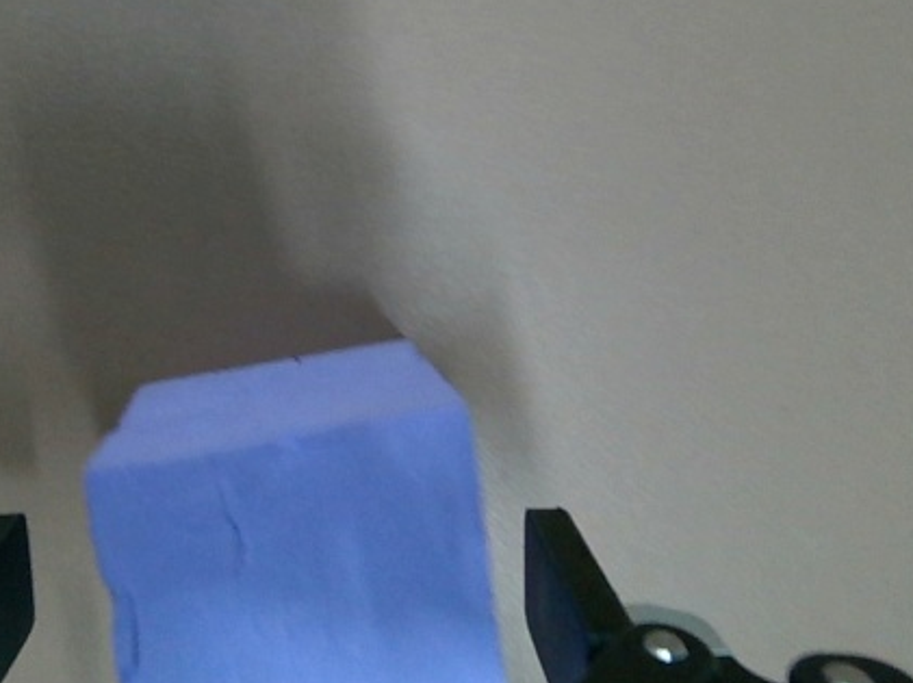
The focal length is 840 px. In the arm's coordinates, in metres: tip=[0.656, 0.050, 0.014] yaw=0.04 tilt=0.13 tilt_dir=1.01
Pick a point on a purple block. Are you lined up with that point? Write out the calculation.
Purple block: at (289, 530)
Spot straight below the gripper: (279, 525)
Error right in the image ~ 0.002 m
Error up in the image ~ 0.013 m
Image right, in the arm's axes = (cos(yaw), sin(yaw)) = (cos(0.04), sin(0.04)) = (0.999, 0.040)
Image up, in the arm's axes = (-sin(yaw), cos(yaw)) = (-0.040, 0.999)
Move = error right * image right + error up * image up = 0.002 * (0.999, 0.040) + 0.013 * (-0.040, 0.999) = (0.001, 0.013) m
New position = tip + move = (0.656, 0.050) + (0.001, 0.013) = (0.657, 0.063) m
Length of the move = sqrt(0.001**2 + 0.013**2) = 0.013 m
Lined up (within 0.02 m)? 0.013 < 0.02, so yes
